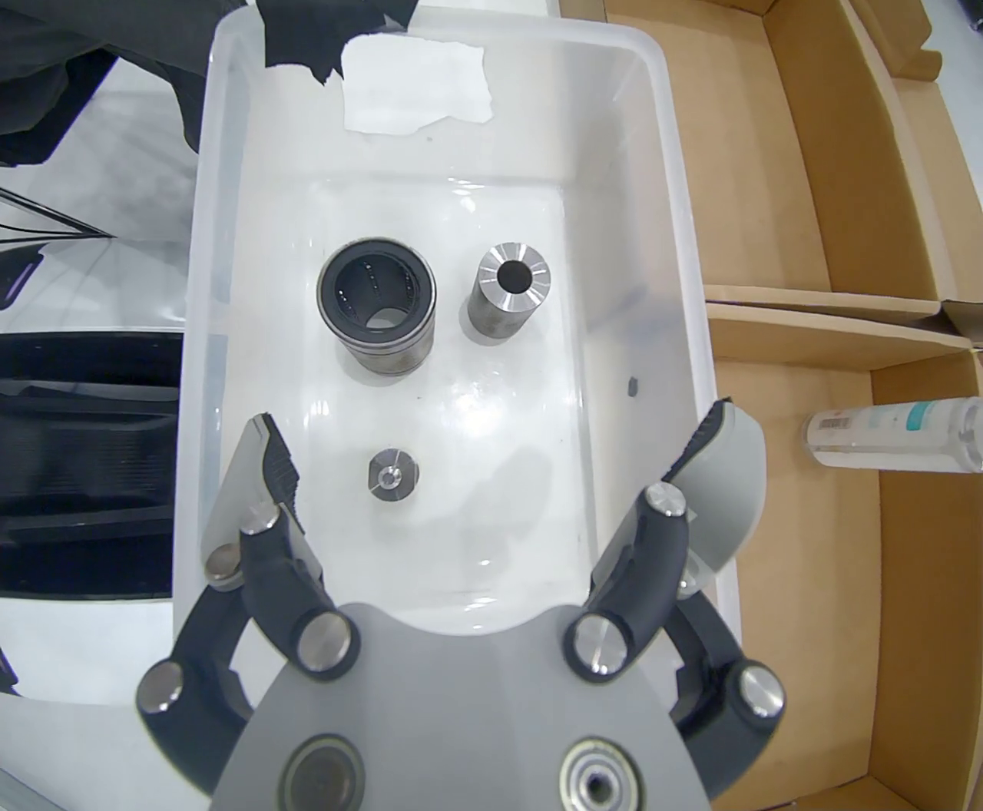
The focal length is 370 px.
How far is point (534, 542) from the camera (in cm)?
22.5
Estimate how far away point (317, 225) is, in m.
0.232
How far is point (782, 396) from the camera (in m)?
0.250
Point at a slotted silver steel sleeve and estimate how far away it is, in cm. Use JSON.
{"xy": [510, 295], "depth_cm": 18.8}
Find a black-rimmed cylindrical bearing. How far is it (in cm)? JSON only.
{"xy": [376, 307], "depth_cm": 22.1}
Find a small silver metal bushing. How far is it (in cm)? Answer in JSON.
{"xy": [392, 478], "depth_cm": 17.2}
